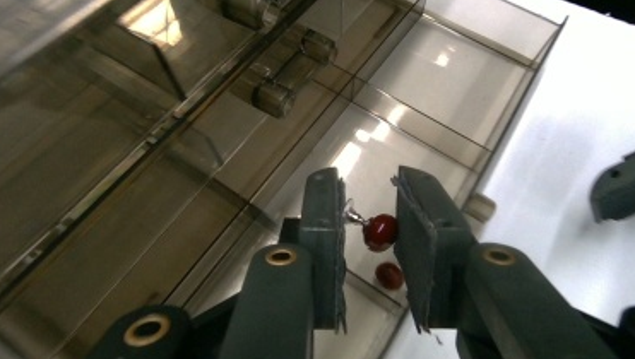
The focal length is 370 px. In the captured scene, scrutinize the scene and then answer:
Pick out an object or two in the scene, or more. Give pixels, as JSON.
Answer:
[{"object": "small red bead earring", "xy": [380, 231]}]

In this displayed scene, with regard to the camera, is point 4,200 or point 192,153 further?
point 192,153

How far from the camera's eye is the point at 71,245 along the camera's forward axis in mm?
85

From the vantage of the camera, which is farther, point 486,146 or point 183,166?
point 486,146

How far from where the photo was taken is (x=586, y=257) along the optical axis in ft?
0.473

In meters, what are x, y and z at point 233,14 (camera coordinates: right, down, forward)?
(-0.020, -0.039, 0.089)

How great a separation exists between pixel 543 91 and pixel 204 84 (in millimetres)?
167

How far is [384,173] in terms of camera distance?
0.531 feet

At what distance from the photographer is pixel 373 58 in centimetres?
17.9

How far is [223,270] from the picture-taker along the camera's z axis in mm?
145

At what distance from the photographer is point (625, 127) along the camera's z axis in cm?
17.0

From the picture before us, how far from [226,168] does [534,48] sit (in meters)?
0.166

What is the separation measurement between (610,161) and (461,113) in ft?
0.227

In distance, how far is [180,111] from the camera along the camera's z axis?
94mm

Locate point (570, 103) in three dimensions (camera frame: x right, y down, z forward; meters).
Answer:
(0.124, -0.037, 0.177)

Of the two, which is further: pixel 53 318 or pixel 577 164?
pixel 577 164

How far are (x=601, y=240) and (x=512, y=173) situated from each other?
0.141ft

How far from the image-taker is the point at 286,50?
11.8 cm
